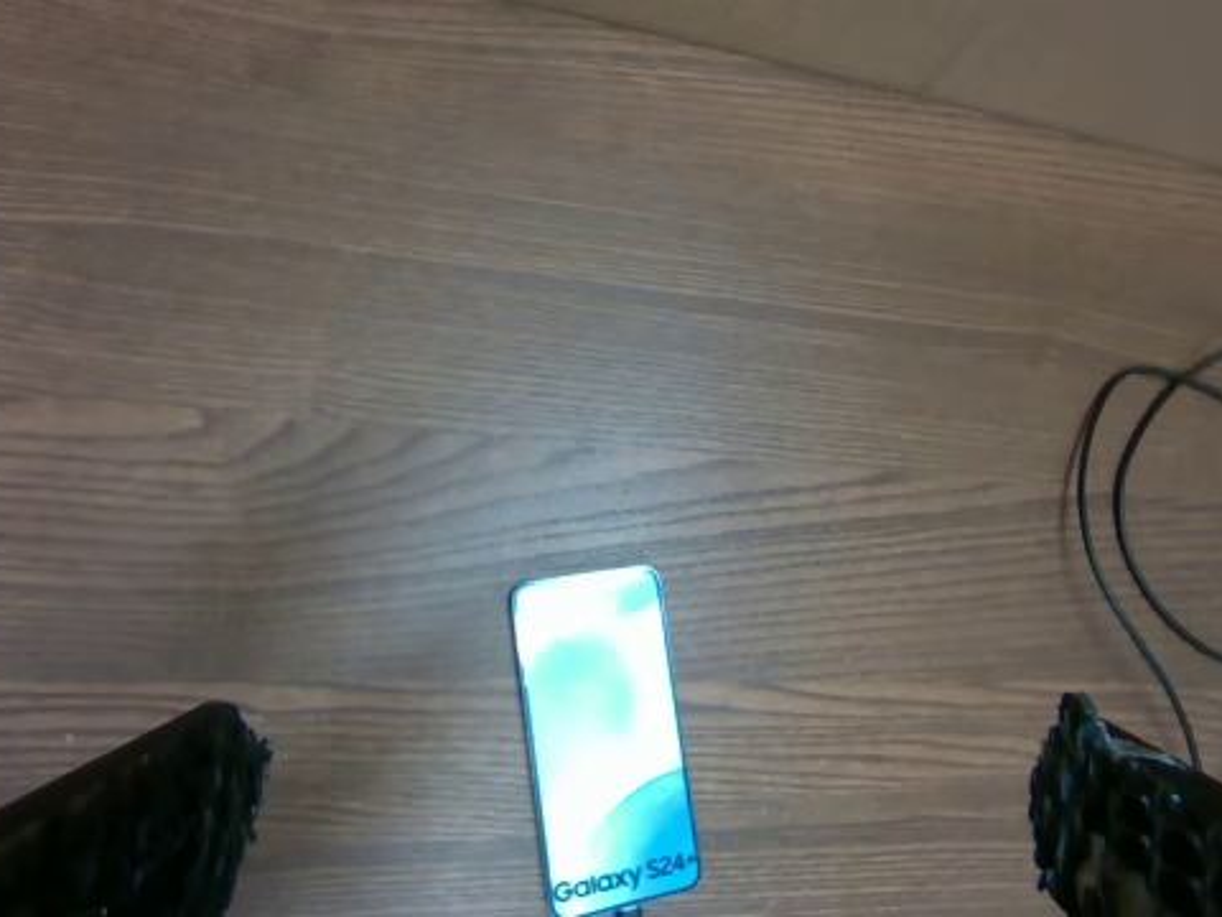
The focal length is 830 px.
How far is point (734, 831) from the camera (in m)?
0.421
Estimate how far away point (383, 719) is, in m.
0.382
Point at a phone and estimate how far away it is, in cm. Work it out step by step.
Location: (591, 615)
Edges: (531, 751), (678, 731)
Size in pixels = sqrt((678 - 531)^2 + (751 - 731)^2) = 148 px
Physical size ≈ 7.3 cm
Depth = focal length * physical size / size in pixels = 830 * 7.3 / 148 = 40.9 cm
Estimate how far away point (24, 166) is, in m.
0.381
